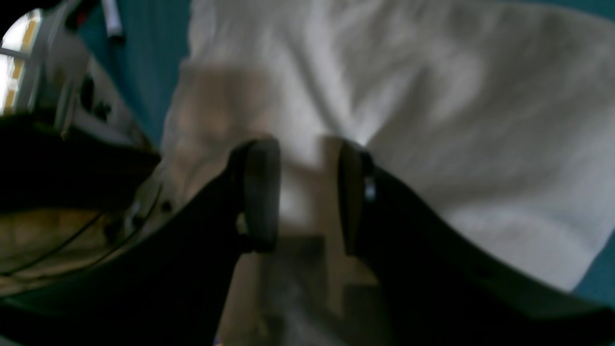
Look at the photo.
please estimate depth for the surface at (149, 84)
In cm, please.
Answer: 25.0
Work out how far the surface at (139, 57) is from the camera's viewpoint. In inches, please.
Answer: 10.4
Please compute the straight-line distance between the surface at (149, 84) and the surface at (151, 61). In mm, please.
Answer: 22
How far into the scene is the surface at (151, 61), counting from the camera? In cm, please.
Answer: 25.0
